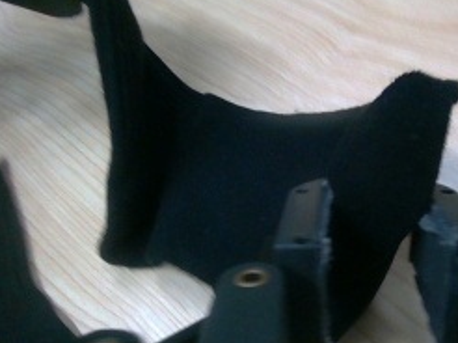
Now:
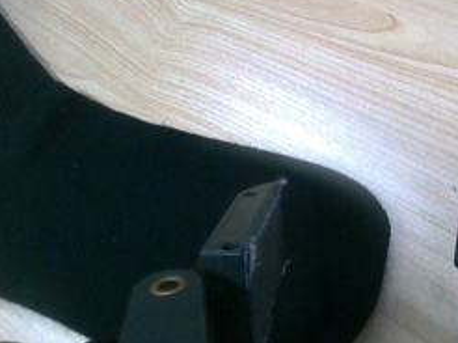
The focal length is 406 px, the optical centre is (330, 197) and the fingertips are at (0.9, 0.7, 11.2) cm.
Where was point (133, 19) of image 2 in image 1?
[298, 52]
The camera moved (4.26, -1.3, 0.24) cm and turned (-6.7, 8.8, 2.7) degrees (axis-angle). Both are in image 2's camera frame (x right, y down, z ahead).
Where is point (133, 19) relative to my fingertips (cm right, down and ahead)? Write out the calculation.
In image 1: (298, 52)
Lens distortion: small
Corrected for the turn = (298, 52) rotated by (6.7, -8.8, -2.7) degrees = (222, -6)
Disparity in x = 222 - 133 = 89 px
Pixels from centre = 222 - 330 = -108 px
Depth = (focal length * move right - pixels from centre * move ahead) / disparity = (406 * 4.26 - (-108) * 0.24) / 89 = (1729.56 - (-25.92)) / 89 = 1755.48 / 89 = 19.7 cm
Right of the camera = (x - centre x) * depth / focal length = (133 - 330) * 19.7 / 406 = -9.6 cm
Down from the camera = (y - centre y) * depth / focal length = (19 - 197) * 19.7 / 406 = -8.6 cm
From the fingertips = (right, down, depth) - fingertips = (-9.6, -8.6, 19.7) - (0.9, 0.7, 11.2) = (-10.5, -9.3, 8.5) cm
Between the fingers? no
